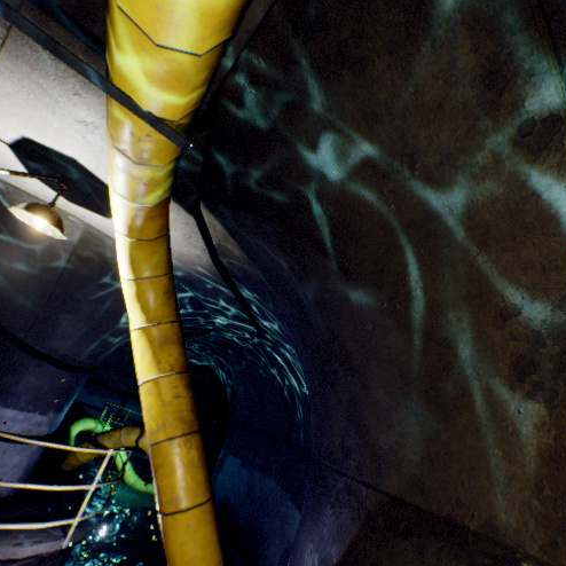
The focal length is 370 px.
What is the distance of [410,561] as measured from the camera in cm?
171

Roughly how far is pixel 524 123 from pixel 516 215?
0.32m

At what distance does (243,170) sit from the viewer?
99.2 inches

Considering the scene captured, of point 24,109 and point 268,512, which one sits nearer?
point 24,109

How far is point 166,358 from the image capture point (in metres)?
2.97

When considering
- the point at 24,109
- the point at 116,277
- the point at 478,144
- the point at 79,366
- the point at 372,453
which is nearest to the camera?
the point at 478,144

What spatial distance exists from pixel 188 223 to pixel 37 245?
2.87 m

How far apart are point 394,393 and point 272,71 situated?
176cm

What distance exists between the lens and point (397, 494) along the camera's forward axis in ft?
6.23

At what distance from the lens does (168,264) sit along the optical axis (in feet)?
10.4

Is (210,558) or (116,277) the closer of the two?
(210,558)

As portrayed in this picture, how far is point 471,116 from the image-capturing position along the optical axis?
1.38 meters

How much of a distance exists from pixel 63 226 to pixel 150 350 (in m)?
1.48

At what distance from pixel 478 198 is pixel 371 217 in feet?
1.77

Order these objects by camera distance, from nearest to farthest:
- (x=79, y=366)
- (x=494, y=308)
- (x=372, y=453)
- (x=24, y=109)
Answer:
(x=494, y=308) < (x=372, y=453) < (x=24, y=109) < (x=79, y=366)

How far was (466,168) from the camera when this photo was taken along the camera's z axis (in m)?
1.47

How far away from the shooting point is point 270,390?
8898mm

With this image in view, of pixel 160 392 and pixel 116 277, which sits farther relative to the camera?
pixel 116 277

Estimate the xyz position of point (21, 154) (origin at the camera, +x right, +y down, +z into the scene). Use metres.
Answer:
(-2.36, -1.15, 3.43)

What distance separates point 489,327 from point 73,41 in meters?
2.47

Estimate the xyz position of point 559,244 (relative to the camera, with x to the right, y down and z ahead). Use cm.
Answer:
(98, -13, 130)

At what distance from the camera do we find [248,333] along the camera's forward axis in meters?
6.74

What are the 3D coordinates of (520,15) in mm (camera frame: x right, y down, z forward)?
(708, -790, 1151)
